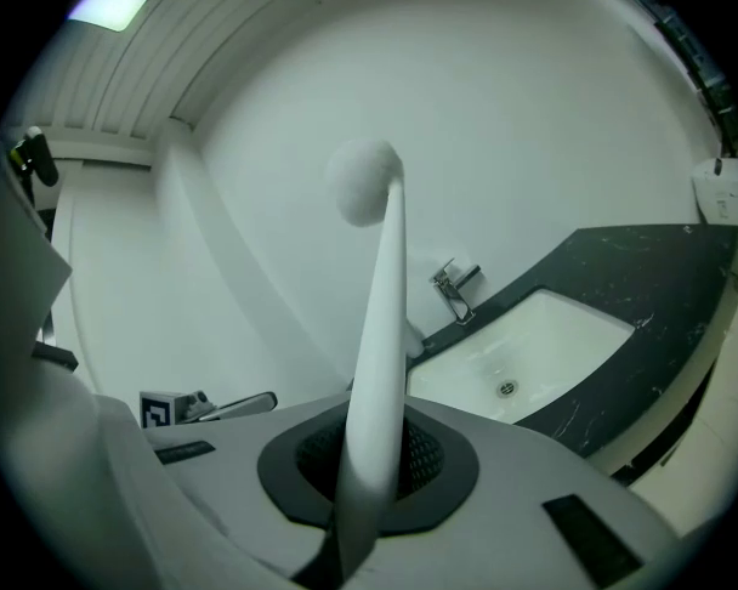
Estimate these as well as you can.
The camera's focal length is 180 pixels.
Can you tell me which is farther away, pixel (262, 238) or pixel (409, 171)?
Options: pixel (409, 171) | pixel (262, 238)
pixel (262, 238)
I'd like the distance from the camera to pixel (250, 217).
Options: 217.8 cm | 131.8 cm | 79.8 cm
79.8 cm
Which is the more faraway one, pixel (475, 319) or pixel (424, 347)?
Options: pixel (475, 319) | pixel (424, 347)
pixel (424, 347)
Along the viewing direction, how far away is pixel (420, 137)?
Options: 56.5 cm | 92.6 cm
56.5 cm
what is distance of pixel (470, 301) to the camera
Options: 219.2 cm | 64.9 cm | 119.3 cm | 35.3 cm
64.9 cm
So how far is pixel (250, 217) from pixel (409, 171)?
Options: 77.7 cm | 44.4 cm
77.7 cm
